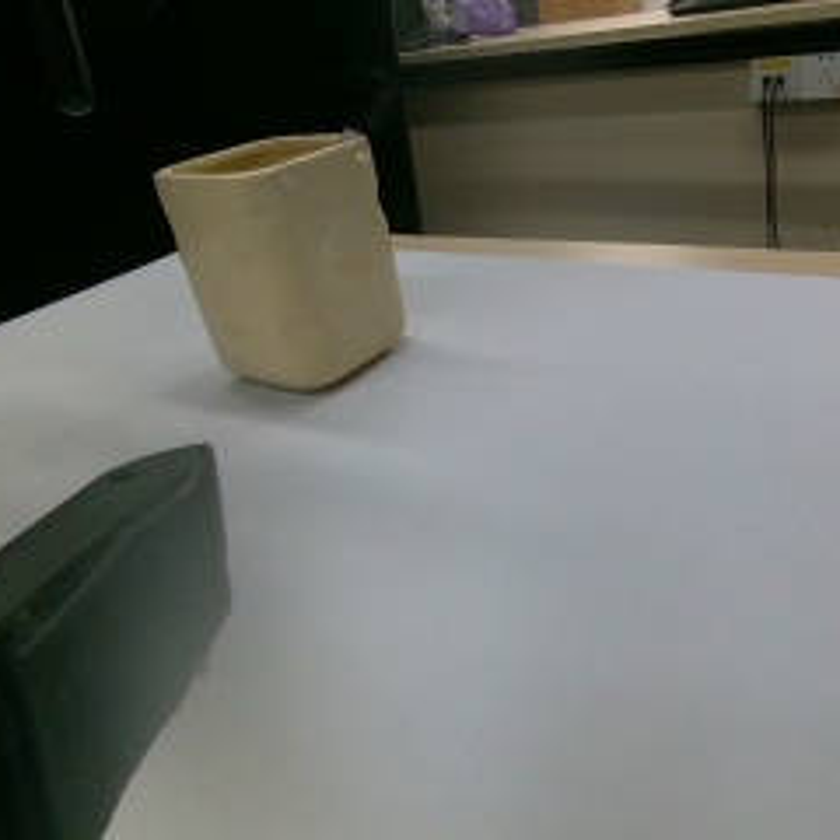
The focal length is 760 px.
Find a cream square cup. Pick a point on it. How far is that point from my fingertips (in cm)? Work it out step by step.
Where the fingertips would meet: at (584, 463), depth ~ 11.2 cm
Cream square cup: at (271, 201), depth ~ 32.5 cm
Ahead = object depth - fingertip depth = 32.5 - 11.2 = 21.3 cm
Right of the fingertips ~ -11.7 cm
Down from the fingertips ~ -10.0 cm
Distance = sqrt(ahead**2 + right**2 + down**2) = sqrt(21.3**2 + (-11.7)**2 + (-10.0)**2) = 26.3 cm
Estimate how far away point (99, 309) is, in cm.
55.6
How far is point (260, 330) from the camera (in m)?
0.358
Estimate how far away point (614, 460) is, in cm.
28.9
